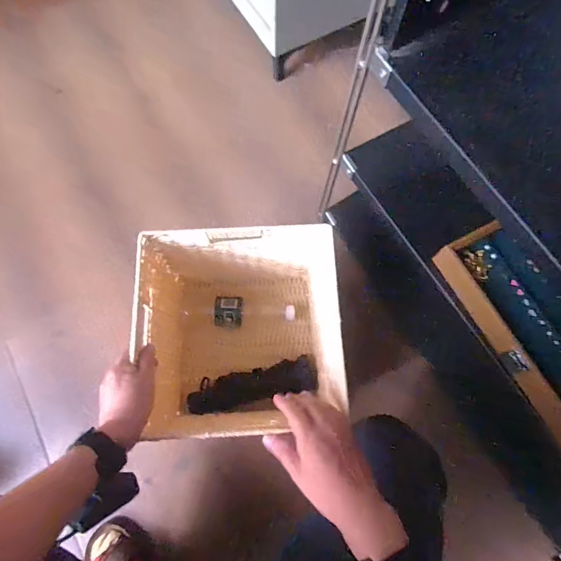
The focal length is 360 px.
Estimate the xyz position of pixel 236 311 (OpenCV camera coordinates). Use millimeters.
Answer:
(-92, 65, 755)

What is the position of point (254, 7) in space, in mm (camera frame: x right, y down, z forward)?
(-65, -679, 907)

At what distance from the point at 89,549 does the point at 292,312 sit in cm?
54.7

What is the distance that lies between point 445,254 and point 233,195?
0.70m

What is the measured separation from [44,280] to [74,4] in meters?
0.78

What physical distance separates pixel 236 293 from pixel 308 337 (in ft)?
0.61

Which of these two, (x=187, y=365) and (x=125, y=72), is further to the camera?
(x=125, y=72)

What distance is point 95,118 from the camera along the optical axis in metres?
1.02

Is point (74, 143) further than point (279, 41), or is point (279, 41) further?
point (74, 143)

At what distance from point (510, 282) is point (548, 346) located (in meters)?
0.10

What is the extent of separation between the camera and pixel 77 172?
992 millimetres

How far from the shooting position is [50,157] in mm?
955

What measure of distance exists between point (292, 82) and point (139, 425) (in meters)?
0.93

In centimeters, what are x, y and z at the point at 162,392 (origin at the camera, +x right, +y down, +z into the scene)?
(-19.5, 18.6, 60.2)

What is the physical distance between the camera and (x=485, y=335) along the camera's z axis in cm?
52.0

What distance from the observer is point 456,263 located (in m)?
0.53

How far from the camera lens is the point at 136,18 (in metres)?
1.05

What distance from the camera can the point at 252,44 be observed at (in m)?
1.03

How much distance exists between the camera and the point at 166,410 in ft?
2.00

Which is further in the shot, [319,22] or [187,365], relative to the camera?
[319,22]

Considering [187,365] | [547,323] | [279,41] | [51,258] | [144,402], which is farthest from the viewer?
[51,258]

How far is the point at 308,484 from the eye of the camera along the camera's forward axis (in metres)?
0.39

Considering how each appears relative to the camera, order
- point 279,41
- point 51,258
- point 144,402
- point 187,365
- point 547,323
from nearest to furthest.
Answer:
1. point 144,402
2. point 547,323
3. point 187,365
4. point 279,41
5. point 51,258
